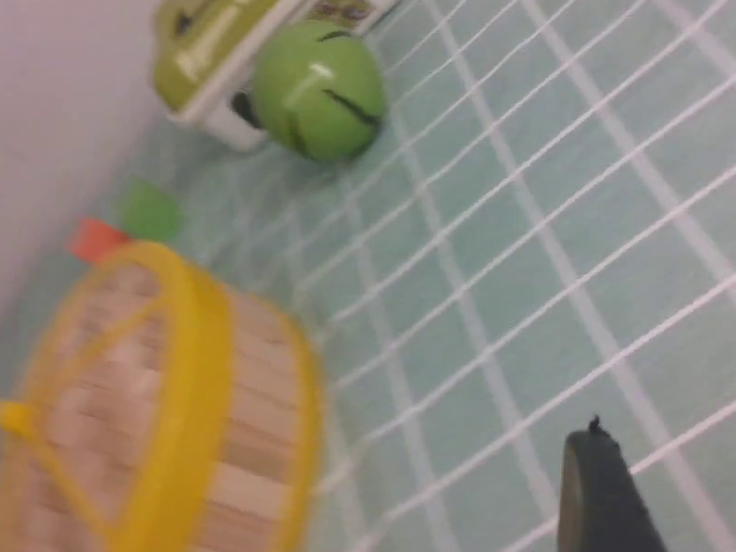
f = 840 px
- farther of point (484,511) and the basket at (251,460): The basket at (251,460)
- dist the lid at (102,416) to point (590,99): 10.4 inches
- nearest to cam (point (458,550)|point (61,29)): Point (458,550)
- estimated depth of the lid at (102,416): 15.5 inches
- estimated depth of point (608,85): 14.3 inches
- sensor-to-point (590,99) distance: 14.5 inches
